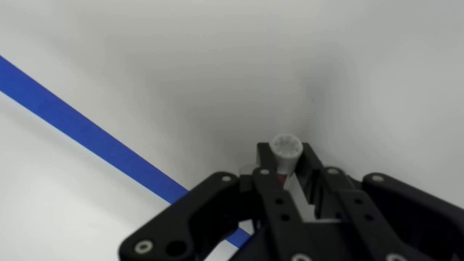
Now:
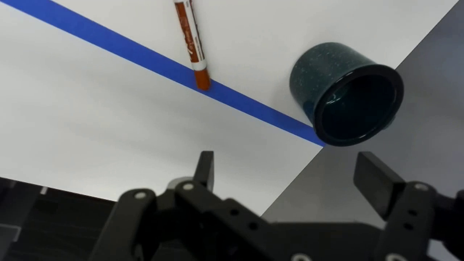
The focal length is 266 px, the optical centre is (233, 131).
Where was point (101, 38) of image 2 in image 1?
[68, 124]
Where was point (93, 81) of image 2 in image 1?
[38, 166]
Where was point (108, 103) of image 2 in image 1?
[52, 195]
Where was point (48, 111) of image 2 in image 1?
out of view
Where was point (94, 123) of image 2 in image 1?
[23, 209]
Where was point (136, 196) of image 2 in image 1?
on the gripper
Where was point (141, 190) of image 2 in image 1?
on the gripper
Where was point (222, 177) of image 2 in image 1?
out of view
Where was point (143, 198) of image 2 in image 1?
on the gripper
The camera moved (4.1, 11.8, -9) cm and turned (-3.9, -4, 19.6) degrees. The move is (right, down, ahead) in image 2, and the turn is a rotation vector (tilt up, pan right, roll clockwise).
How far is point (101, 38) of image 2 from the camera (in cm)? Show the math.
Match in image 1: (68, 124)
Lens distortion: small
With the camera's turn undone = (68, 124) rotated by (3.9, 4, -19.6) degrees = (97, 157)
Shift in y = 157 − 38 = 119 px
Pixels from centre = 157 − 131 = 26 px
Depth = (focal length × move down − pixels from centre × move ahead) ÷ shift = (266 × 11.8 − 26 × (-9)) ÷ 119 = (3138.8 − (-234)) ÷ 119 = 3372.8 ÷ 119 = 28.3 cm
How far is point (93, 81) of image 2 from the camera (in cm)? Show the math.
Match in image 1: (38, 166)
Lens distortion: small
With the camera's turn undone = (38, 166) rotated by (3.9, 4, -19.6) degrees = (86, 203)
Shift in y = 203 − 81 = 122 px
Pixels from centre = 203 − 131 = 72 px
Depth = (focal length × move down − pixels from centre × move ahead) ÷ shift = (266 × 11.8 − 72 × (-9)) ÷ 122 = (3138.8 − (-648)) ÷ 122 = 3786.8 ÷ 122 = 31.0 cm
